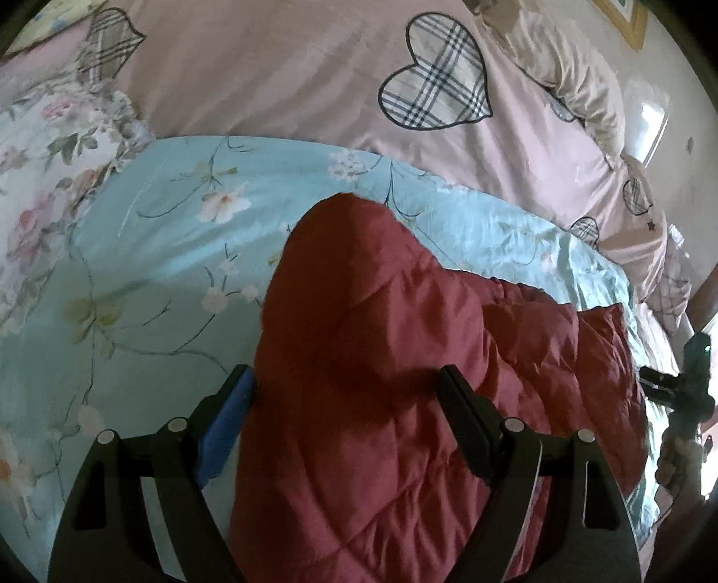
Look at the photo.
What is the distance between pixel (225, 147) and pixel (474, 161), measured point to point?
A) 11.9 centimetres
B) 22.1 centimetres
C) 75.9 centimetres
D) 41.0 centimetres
D
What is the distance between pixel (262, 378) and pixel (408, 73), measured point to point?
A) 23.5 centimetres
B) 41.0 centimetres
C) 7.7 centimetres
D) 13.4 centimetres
B
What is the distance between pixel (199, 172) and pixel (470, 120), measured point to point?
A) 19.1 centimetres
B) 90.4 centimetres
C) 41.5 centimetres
C
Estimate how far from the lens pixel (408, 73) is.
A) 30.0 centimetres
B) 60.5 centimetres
A
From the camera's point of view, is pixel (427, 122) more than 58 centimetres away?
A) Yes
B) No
B
